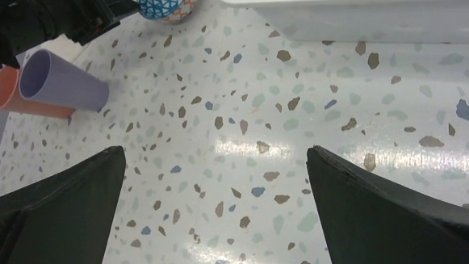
> If the purple cup is the target, which direction of camera turn would worsen the aim, right or left?
Right.
> From the camera's view, which way, right or left, would the purple cup need to slide to meet the gripper?
Right.
